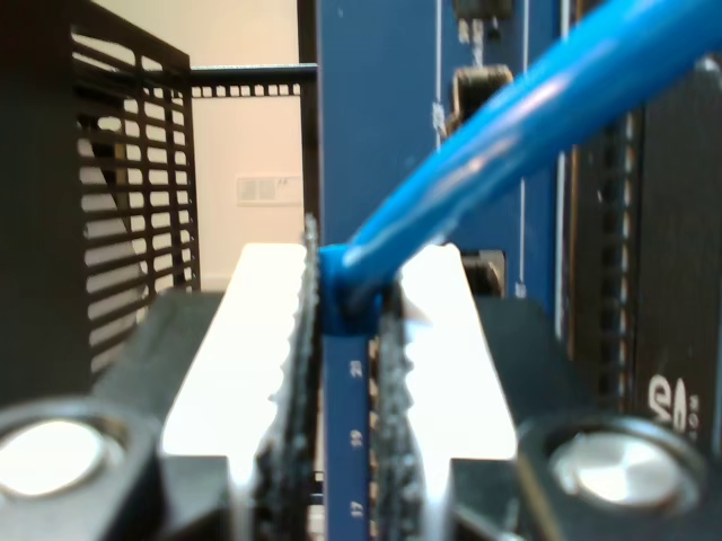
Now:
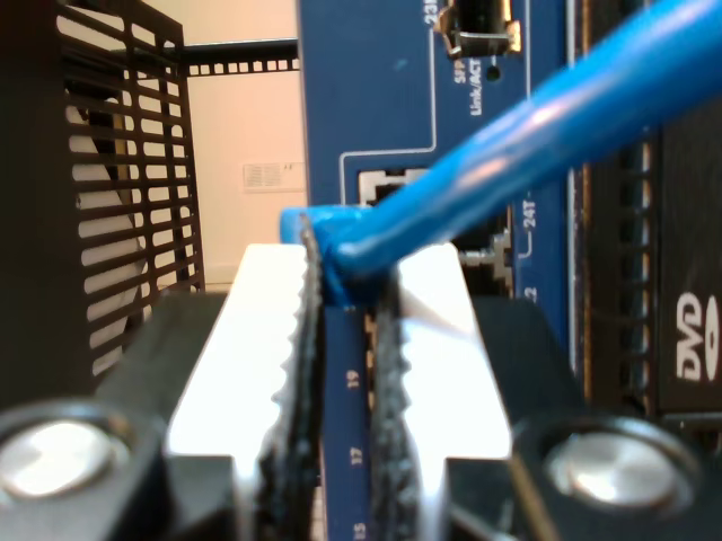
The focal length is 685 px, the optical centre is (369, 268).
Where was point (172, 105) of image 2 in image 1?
[176, 133]
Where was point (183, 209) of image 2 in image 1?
[183, 233]
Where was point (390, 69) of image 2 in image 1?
[399, 164]
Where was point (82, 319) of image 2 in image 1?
[86, 345]
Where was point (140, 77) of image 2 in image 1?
[147, 107]
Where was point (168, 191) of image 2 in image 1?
[170, 216]
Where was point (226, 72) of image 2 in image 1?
[228, 95]
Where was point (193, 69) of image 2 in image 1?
[195, 91]
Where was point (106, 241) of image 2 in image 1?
[110, 268]
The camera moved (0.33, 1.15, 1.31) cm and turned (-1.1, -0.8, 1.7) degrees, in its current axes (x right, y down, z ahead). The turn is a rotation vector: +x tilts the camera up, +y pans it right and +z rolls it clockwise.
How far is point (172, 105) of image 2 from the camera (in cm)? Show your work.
Same point in image 1: (176, 133)
Lens distortion: small
Without the rotation = (176, 133) rotated by (1.1, 0.8, -1.7) degrees = (181, 125)
Parallax in y = 125 − 105 = 20 px
Pixels from centre = 125 − 268 = -143 px
Depth = (focal length × move down − pixels from centre × move ahead) ÷ parallax = (685 × 1.15 − (-143) × 1.31) ÷ 20 = (787.75 − (-187.33)) ÷ 20 = 975.08 ÷ 20 = 48.8 cm
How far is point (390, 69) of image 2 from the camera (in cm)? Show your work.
Same point in image 1: (399, 164)
Lens distortion: small
Without the rotation = (399, 164) rotated by (1.1, 0.8, -1.7) degrees = (405, 149)
Parallax in y = 149 − 69 = 80 px
Pixels from centre = 149 − 268 = -119 px
Depth = (focal length × move down − pixels from centre × move ahead) ÷ parallax = (685 × 1.15 − (-119) × 1.31) ÷ 80 = (787.75 − (-155.89)) ÷ 80 = 943.64 ÷ 80 = 11.8 cm
